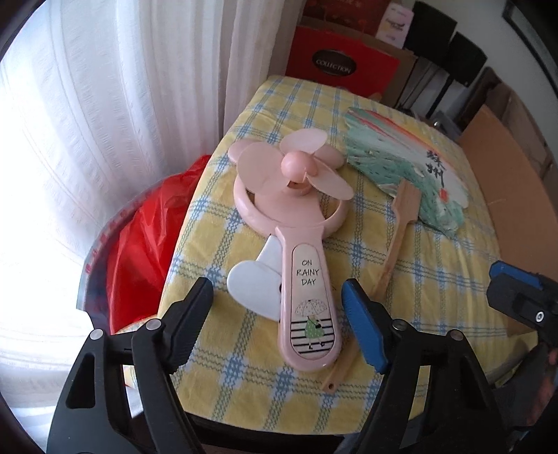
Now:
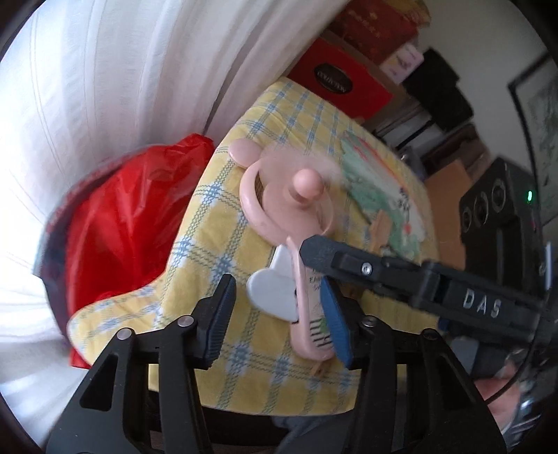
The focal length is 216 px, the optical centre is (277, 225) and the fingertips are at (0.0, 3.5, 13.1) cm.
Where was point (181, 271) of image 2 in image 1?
[171, 286]
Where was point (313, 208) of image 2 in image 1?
[313, 193]
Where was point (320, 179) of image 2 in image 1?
[311, 160]
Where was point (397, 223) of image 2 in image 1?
[428, 191]
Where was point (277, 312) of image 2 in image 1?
[265, 314]
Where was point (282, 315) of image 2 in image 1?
[270, 316]
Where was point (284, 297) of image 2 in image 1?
[267, 295]
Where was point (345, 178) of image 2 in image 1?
[350, 154]
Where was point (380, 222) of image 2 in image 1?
[404, 194]
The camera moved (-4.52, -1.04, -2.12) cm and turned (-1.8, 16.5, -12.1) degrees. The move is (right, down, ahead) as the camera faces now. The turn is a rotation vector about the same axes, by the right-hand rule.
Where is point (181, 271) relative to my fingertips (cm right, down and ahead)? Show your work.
Match in image 1: (171, 286)
Lens distortion: large, but it has little effect on this depth
With the camera's turn undone = (171, 286) rotated by (1.8, -16.5, 12.1) degrees = (66, 256)
Parallax in x = 66 − 181 = -115 px
Pixels from centre = 66 − 277 = -211 px
Depth = (focal length × move right − pixels from centre × move ahead) ÷ parallax = (216 × (-4.52) − (-211) × (-2.12)) ÷ (-115) = (-976.32 − 447.32) ÷ (-115) = -1423.64 ÷ (-115) = 12.4 cm
Right of the camera ≈ -6.0 cm
Down from the camera ≈ 2.9 cm
Offset = (right, down, depth) − fingertips = (-6.0, 2.9, 12.4) − (0.0, 3.5, 13.1) = (-6.0, -0.6, -0.7) cm
Between the fingers? no
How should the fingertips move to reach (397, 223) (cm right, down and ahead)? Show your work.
Match in image 1: (428, 191)
Lens distortion: too large to triangulate
Depth by eye ≈ 23.8 cm
Right of the camera ≈ 14.9 cm
Down from the camera ≈ -0.2 cm
Offset = (right, down, depth) − fingertips = (14.9, -0.2, 23.8) − (0.0, 3.5, 13.1) = (14.9, -3.7, 10.7) cm
Between the fingers? no
